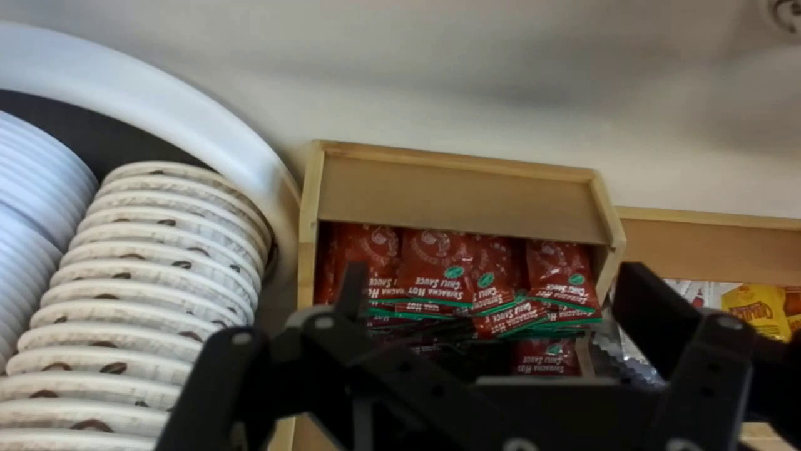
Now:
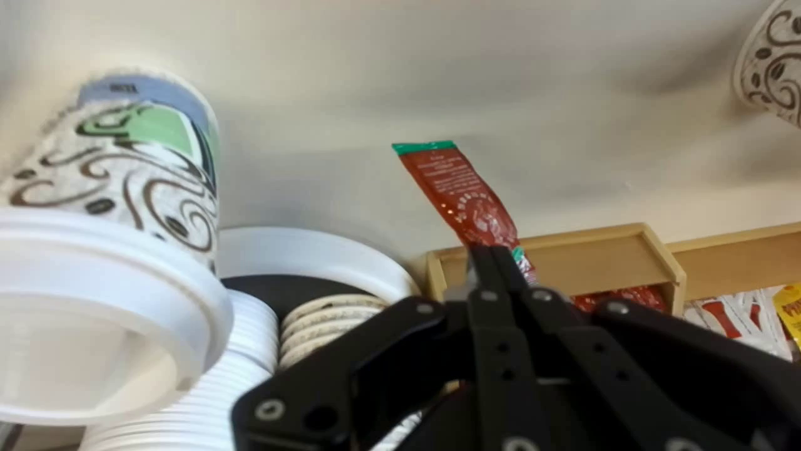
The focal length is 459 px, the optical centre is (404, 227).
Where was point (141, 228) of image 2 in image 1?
out of view
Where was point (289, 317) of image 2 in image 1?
[107, 178]
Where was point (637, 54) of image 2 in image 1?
out of view
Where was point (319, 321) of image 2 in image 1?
[137, 188]
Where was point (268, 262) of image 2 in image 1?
[49, 79]
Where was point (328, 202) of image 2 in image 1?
[167, 22]
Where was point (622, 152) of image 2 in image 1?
[589, 56]
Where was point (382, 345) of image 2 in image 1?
on the gripper
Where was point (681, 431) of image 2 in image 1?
on the gripper
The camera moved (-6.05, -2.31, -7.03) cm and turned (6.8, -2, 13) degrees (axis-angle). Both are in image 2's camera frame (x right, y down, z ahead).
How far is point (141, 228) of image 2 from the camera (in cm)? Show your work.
Match in image 1: out of view, so can't triangulate
Depth by eye ≈ 12.7 cm
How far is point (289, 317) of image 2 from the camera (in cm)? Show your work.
Match in image 1: (107, 178)
Lens distortion: small
With the camera's turn undone = (107, 178) rotated by (-6.8, 2, -13) degrees = (131, 298)
Parallax in x = 131 - 289 = -158 px
Pixels from centre = 131 - 404 = -273 px
Depth = (focal length * move right - pixels from centre * move ahead) / parallax = (459 * (-6.05) - (-273) * (-7.03)) / (-158) = (-2776.95 - 1919.19) / (-158) = -4696.14 / (-158) = 29.7 cm
